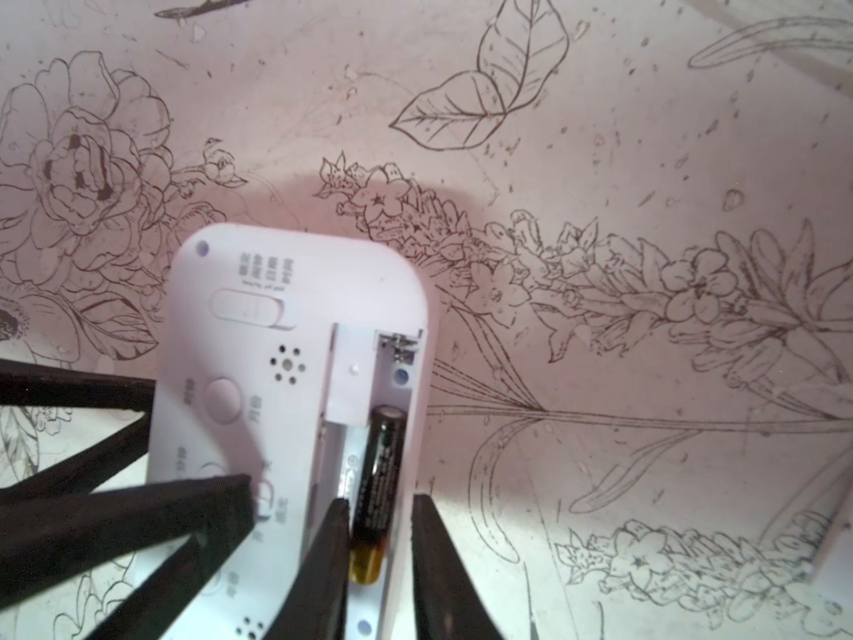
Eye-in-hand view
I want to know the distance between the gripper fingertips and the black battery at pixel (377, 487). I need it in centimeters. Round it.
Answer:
approx. 1 cm
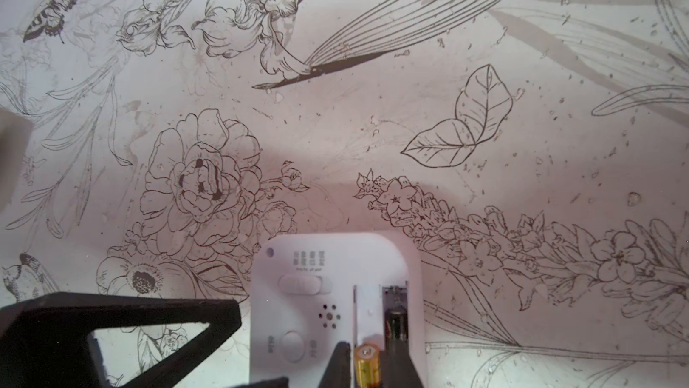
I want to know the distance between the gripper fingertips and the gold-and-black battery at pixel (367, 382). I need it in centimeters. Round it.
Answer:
approx. 3 cm
